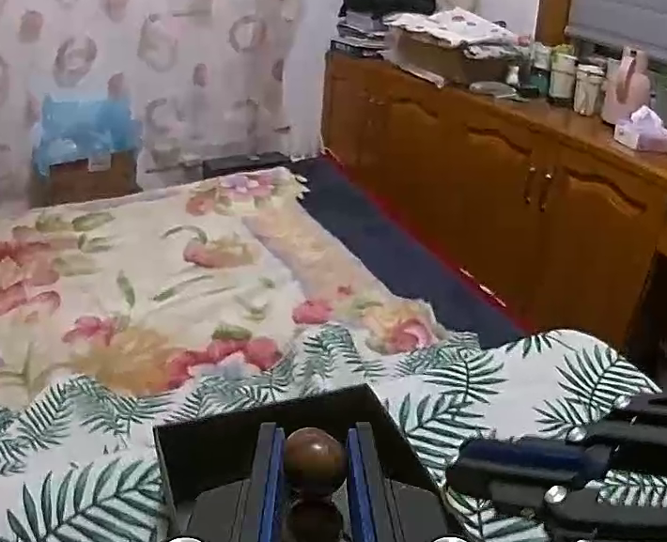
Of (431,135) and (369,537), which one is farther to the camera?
(431,135)

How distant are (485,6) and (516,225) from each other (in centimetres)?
98.1

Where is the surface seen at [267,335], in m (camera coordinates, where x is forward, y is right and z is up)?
(0.919, -0.106, -0.104)

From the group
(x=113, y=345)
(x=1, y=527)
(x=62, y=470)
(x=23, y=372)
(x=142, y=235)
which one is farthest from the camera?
(x=142, y=235)

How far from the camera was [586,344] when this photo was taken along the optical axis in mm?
489

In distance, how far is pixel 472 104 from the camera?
167.5 cm

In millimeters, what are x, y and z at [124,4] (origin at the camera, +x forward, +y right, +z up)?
(1771, -718, 938)

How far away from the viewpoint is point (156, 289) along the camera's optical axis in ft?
3.394

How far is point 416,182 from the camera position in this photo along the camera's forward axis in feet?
6.444

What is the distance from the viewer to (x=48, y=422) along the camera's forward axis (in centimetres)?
65.2

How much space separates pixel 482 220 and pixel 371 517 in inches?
67.55

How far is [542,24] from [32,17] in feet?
5.771

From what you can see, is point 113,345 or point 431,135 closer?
point 113,345

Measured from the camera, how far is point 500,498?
195 millimetres

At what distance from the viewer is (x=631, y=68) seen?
4.675 ft

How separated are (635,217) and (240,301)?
3.138 ft

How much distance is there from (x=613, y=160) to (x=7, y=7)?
6.175ft

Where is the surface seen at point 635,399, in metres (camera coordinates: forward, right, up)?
(0.217, 0.128, -0.053)

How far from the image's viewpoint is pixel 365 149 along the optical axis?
85.87 inches

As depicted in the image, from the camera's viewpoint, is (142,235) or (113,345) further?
(142,235)

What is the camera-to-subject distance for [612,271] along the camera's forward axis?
135.9 cm

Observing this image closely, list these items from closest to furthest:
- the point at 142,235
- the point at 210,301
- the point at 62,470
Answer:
the point at 62,470 < the point at 210,301 < the point at 142,235

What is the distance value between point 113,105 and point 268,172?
766mm
